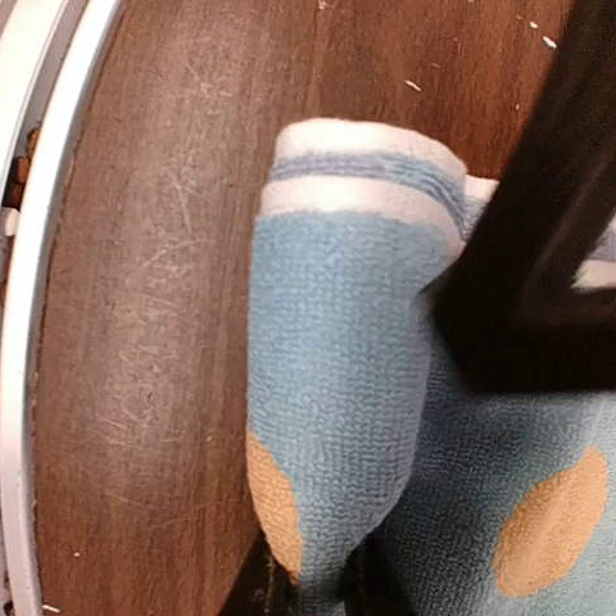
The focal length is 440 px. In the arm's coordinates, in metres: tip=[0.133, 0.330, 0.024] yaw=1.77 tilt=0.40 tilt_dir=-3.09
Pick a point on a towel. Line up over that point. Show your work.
Towel: pixel (531, 506)
Going straight down, the gripper lands at: (312, 510)
Error right in the picture: about 0.059 m
Error up in the picture: about -0.001 m
Picture right, in the arm's axes = (cos(yaw), sin(yaw)) = (cos(1.77), sin(1.77)) = (-0.198, 0.980)
Picture up, in the arm's axes = (-sin(yaw), cos(yaw)) = (-0.980, -0.198)
Move = error right * picture right + error up * picture up = 0.059 * (-0.198, 0.980) + (-0.001) * (-0.980, -0.198) = (-0.011, 0.058) m
Goal = tip + move = (0.133, 0.330) + (-0.011, 0.058) = (0.122, 0.388) m
Length of the move = sqrt((-0.011)^2 + 0.058^2) = 0.059 m
Lined up to begin with (within 0.02 m)? 0.059 >= 0.02, so no
